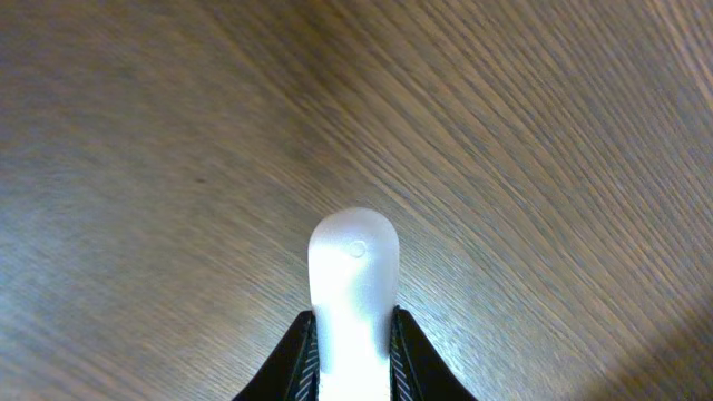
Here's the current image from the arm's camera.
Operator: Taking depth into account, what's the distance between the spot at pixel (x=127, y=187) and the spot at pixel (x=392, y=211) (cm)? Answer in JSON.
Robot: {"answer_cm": 9.8}
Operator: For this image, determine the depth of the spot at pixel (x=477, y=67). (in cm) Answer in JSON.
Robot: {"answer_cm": 12.5}
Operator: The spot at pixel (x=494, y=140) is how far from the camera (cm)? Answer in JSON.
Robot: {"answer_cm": 13.5}
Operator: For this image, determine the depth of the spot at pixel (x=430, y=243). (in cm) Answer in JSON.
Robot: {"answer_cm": 14.8}
